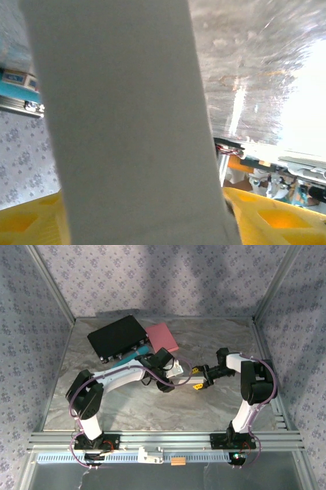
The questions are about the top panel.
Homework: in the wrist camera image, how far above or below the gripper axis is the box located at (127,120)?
4.7 cm up
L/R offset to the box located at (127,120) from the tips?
0.6 cm to the left
